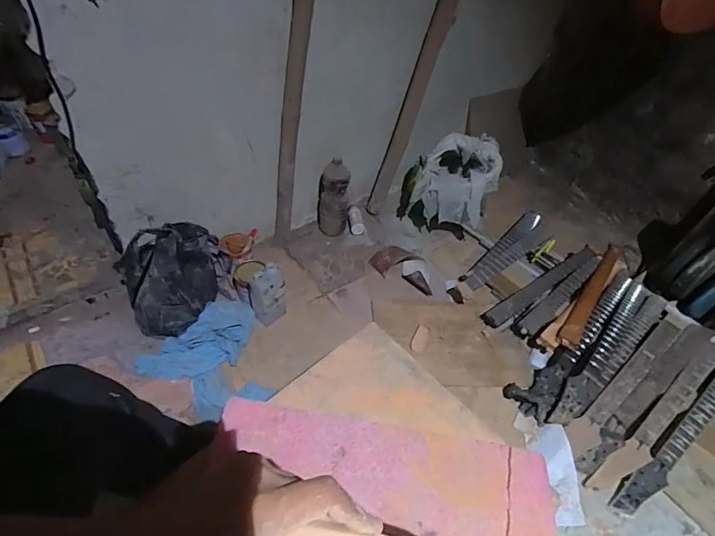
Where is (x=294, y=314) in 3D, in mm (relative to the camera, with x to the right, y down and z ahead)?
(-205, 154, 1333)

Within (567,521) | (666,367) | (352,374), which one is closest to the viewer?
(352,374)

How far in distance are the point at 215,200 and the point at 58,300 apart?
1.845 ft

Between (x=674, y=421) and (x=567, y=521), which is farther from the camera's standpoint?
(x=674, y=421)

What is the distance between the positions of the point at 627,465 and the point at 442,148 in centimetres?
114.3

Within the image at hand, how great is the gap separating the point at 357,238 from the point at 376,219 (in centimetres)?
14.3

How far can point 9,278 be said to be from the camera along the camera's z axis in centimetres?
132.4

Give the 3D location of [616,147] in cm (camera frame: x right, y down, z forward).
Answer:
(111.2, -51.2, 179.1)

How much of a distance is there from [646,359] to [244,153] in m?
1.394

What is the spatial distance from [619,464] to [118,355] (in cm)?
139.4

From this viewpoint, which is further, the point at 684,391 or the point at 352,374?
the point at 684,391

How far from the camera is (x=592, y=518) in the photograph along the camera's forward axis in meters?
0.981

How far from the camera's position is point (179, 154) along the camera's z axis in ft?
4.181

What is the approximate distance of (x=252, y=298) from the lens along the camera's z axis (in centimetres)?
119.6

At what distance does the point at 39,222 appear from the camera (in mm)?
1470

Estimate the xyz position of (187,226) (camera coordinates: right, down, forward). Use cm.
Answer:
(-47.9, -11.6, 117.5)

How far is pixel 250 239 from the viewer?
1385 millimetres

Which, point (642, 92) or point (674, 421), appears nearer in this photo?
point (674, 421)

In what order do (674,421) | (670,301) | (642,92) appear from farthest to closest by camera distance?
(642,92)
(670,301)
(674,421)

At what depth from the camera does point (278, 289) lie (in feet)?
3.998

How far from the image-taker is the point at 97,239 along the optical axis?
144.4 centimetres

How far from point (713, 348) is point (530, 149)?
1.169m

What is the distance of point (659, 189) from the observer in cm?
171.1
